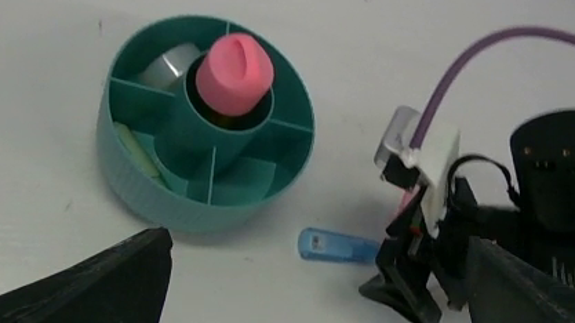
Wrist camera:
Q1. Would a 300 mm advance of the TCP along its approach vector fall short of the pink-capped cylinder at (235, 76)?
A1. No.

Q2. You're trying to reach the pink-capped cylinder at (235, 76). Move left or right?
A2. Left.

